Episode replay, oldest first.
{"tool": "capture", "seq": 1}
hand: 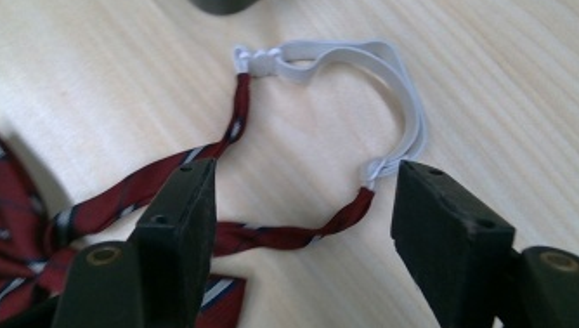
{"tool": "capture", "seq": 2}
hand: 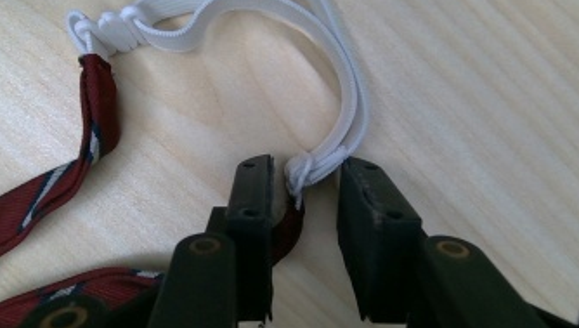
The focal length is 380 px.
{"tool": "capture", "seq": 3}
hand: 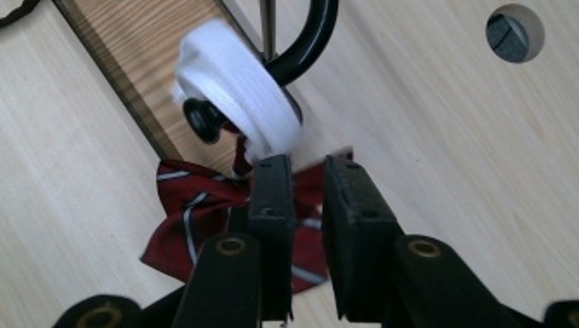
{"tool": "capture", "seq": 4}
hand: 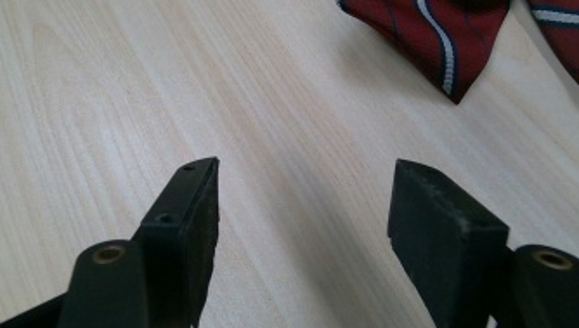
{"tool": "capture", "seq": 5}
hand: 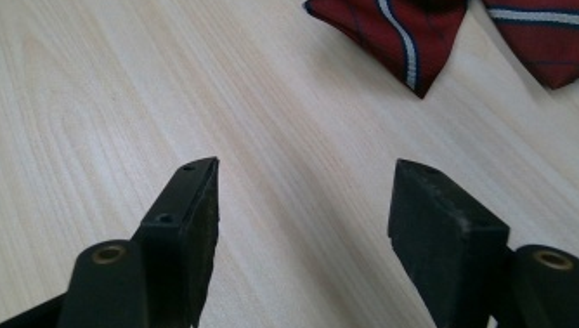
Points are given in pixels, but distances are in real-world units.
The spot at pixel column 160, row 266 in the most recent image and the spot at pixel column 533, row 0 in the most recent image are 17.2 cm apart.
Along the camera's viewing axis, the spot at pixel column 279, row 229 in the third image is 7.6 cm out.
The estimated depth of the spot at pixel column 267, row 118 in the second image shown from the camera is 11.2 cm.
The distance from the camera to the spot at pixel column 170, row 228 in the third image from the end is 25.2 cm.
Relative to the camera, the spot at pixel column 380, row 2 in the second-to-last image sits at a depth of 13.4 cm.
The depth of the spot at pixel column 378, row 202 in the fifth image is 15.1 cm.
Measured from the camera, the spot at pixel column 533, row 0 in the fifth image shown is 15.5 cm away.
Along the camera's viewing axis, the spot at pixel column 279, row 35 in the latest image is 17.1 cm out.
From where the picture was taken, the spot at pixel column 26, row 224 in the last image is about 16.4 cm away.
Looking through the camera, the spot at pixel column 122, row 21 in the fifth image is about 18.3 cm away.
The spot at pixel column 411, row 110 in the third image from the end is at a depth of 30.1 cm.
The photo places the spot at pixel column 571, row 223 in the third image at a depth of 31.0 cm.
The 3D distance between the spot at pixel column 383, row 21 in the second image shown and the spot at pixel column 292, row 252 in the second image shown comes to 7.5 cm.
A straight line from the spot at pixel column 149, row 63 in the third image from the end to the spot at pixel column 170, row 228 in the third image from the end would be 12.2 cm long.
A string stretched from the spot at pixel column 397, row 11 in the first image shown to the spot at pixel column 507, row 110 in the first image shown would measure 6.4 cm.
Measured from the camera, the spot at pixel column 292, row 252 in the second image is 11.7 cm away.
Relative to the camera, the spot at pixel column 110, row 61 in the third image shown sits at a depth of 27.0 cm.
